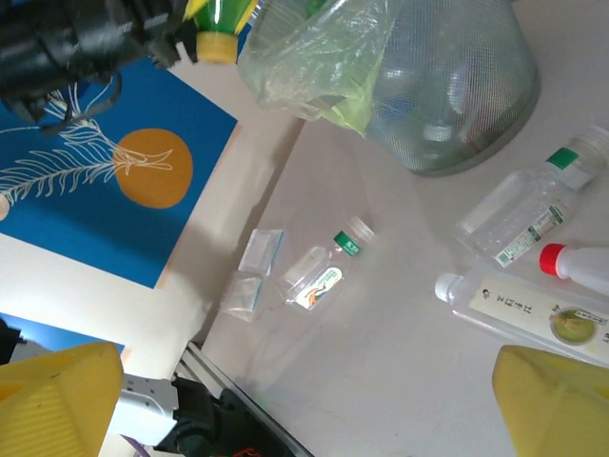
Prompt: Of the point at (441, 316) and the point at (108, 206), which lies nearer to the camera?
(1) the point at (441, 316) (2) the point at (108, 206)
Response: (1)

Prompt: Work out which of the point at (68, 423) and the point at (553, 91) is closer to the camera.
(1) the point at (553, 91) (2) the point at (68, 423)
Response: (2)

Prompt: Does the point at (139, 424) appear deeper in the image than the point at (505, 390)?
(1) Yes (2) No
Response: (1)

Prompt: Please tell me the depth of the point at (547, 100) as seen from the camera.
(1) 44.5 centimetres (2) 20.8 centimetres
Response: (1)

